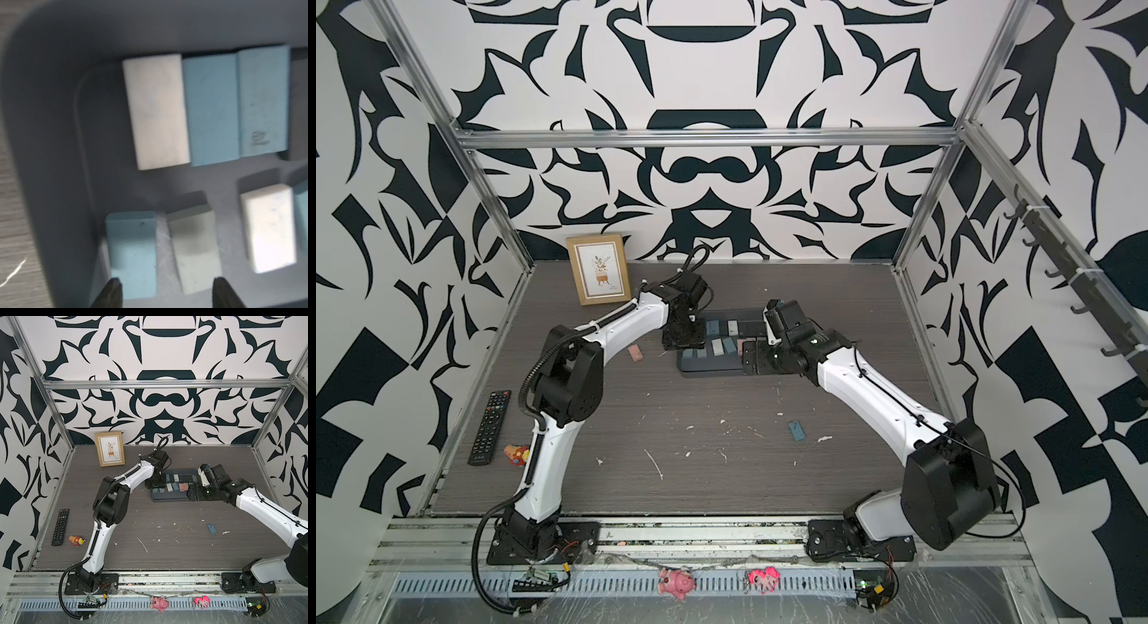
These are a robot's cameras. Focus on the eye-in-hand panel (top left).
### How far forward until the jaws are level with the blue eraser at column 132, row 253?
1.5 centimeters

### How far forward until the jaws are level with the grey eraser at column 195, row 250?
2.1 centimeters

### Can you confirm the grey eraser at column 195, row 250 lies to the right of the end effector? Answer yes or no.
yes

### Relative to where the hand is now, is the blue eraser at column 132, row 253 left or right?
left

